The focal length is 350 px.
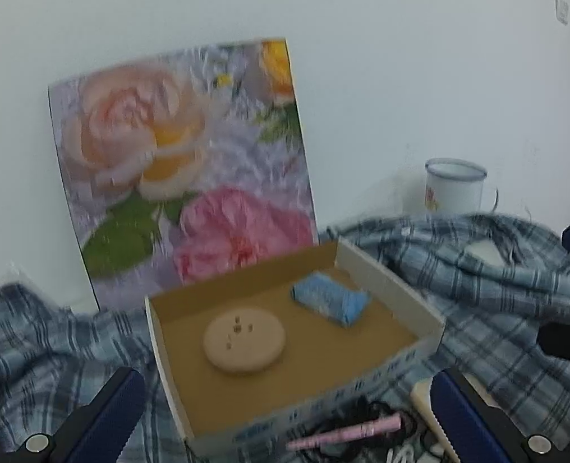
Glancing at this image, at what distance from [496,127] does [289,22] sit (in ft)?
1.721

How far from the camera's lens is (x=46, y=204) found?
0.361 metres

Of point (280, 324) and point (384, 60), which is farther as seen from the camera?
point (384, 60)

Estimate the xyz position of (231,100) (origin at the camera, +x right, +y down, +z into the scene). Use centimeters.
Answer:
(-6.2, -15.6, 38.5)

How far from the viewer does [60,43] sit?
0.989 ft

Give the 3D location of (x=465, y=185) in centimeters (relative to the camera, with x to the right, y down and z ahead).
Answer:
(27.1, -7.6, 46.6)

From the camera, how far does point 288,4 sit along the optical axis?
1.304 ft

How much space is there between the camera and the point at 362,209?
580 millimetres

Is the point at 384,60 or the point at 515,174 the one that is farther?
the point at 515,174

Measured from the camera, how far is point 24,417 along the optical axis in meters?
0.209

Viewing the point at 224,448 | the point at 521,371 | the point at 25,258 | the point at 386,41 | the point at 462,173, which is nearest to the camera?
the point at 224,448

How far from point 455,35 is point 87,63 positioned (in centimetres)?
61.1

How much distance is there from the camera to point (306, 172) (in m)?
0.431

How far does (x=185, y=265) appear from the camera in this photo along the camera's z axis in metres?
0.398

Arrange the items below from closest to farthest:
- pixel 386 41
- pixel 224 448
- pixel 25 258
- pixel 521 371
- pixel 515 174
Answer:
pixel 224 448 → pixel 521 371 → pixel 25 258 → pixel 386 41 → pixel 515 174

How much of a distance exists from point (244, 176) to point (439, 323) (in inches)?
10.55

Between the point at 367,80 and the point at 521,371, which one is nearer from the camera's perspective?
the point at 521,371

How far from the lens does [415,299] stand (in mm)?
307

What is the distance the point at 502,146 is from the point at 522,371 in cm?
61.7

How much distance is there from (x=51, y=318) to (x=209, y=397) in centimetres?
22.7

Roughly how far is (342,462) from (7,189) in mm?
470

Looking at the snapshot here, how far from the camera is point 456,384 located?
0.285 feet

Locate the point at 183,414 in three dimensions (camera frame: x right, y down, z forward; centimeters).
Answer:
(-7.9, 13.8, 22.9)
